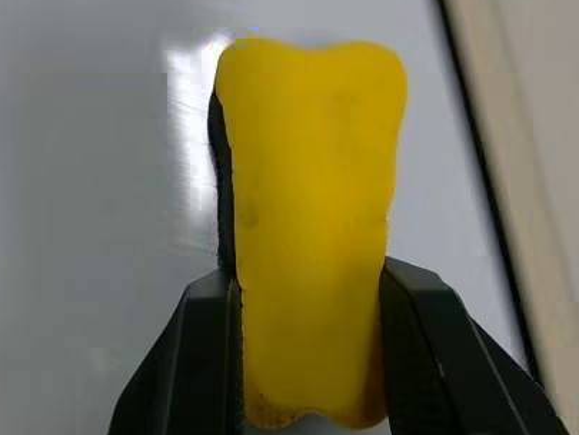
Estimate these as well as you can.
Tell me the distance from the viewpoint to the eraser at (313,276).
9.0 centimetres.
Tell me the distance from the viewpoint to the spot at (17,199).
10.3 centimetres.
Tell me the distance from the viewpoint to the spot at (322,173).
9.4 centimetres.
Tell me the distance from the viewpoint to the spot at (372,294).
9.2 centimetres.
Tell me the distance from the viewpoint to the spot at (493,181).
12.4 centimetres.
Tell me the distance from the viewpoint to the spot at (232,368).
6.8 centimetres.
